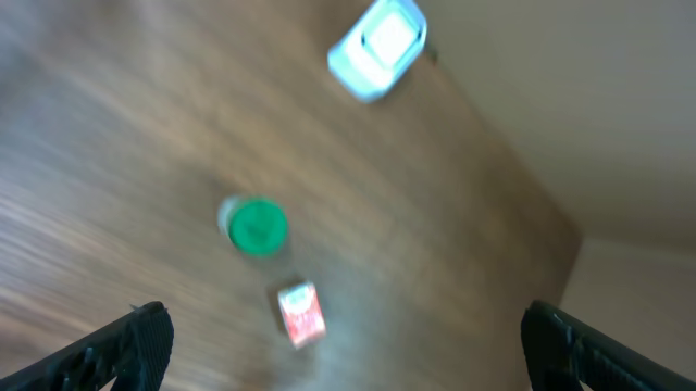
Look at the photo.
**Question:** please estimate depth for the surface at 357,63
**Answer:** 493 mm

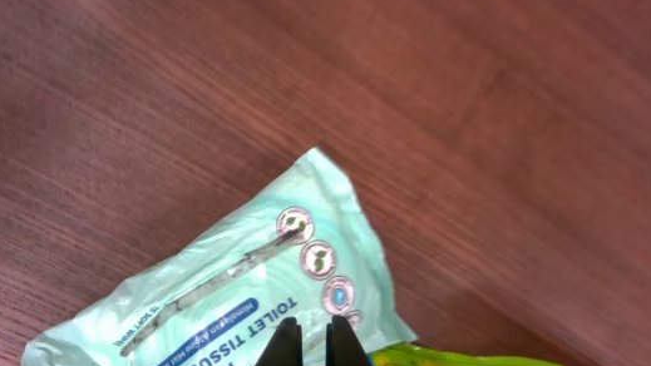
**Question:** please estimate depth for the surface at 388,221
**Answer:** 186 mm

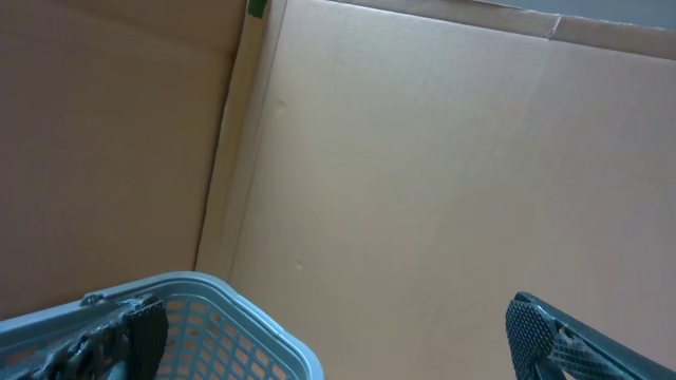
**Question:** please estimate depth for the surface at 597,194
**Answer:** 479 mm

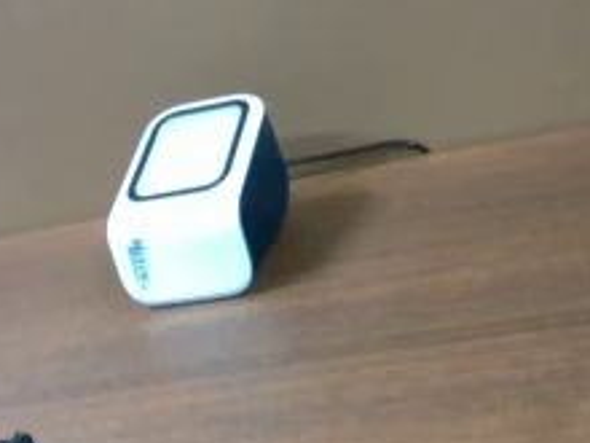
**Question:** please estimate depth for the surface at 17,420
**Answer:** 509 mm

